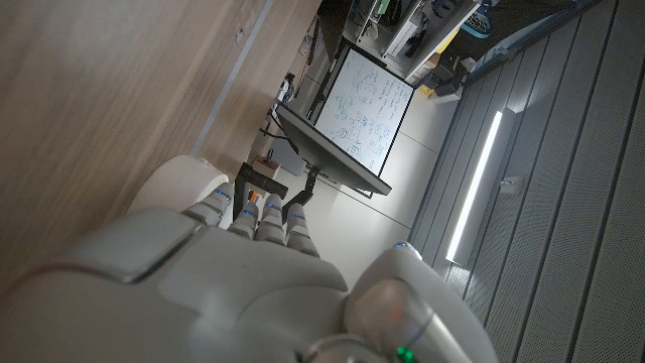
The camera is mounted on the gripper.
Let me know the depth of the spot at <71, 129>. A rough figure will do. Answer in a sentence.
Measured from the camera, the spot at <71, 129> is 0.13 metres away.
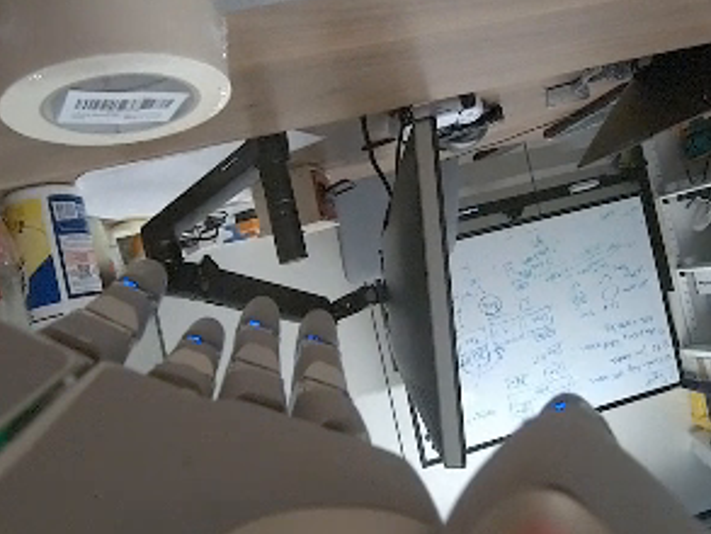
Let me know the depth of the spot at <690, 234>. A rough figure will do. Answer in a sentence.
Measured from the camera, the spot at <690, 234> is 2.16 metres away.
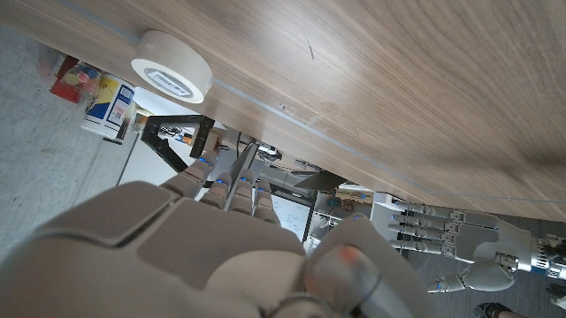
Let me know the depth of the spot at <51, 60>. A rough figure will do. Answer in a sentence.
Measured from the camera, the spot at <51, 60> is 0.67 metres away.
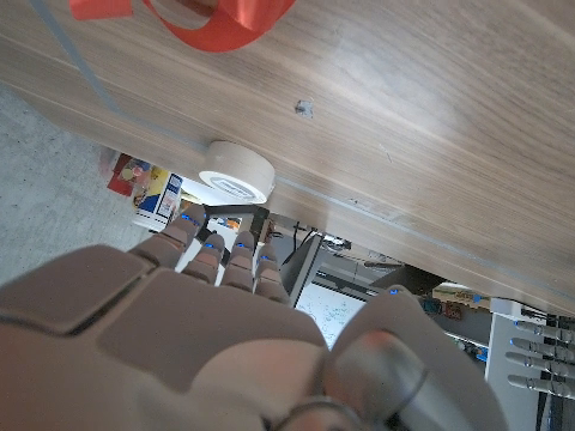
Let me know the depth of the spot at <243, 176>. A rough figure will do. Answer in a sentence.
Measured from the camera, the spot at <243, 176> is 0.39 metres away.
